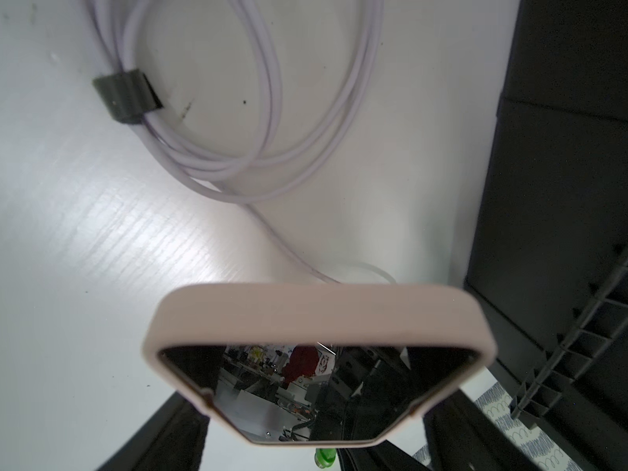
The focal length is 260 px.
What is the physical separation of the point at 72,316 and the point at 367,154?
0.178 metres

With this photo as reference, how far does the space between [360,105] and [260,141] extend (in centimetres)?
5.7

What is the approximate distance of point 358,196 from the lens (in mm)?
171

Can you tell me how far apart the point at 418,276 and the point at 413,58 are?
0.564 feet

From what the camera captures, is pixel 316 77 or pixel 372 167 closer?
pixel 316 77

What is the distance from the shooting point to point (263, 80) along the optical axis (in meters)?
0.116

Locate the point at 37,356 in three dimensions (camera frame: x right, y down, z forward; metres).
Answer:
(-0.145, 0.060, 0.141)

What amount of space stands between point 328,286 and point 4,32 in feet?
0.411

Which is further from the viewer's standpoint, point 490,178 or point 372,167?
point 490,178

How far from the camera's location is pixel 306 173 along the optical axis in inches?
5.70

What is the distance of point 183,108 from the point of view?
0.361 ft

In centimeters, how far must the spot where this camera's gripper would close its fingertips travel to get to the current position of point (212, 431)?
20.7

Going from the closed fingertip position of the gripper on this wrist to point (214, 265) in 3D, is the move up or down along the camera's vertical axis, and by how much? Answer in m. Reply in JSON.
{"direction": "up", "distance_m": 0.032}

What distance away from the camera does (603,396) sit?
0.187 metres

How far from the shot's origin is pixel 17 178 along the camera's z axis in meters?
0.102

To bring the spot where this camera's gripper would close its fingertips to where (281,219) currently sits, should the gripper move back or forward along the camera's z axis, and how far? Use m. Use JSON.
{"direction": "forward", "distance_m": 0.060}

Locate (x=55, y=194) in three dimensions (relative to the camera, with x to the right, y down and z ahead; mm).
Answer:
(-106, -16, 109)

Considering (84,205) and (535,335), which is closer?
(84,205)

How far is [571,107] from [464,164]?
0.211 ft

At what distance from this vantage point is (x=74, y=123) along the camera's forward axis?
3.92 inches

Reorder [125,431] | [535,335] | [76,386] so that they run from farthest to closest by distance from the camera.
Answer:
[535,335], [125,431], [76,386]

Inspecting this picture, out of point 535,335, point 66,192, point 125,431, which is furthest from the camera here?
point 535,335

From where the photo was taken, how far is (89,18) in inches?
3.44

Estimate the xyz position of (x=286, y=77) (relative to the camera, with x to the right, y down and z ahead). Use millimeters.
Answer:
(-12, -68, 119)

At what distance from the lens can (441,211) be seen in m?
0.211

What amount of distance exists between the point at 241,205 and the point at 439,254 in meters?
0.187

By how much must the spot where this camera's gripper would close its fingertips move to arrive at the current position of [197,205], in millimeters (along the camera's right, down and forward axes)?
(-60, -63, 37)
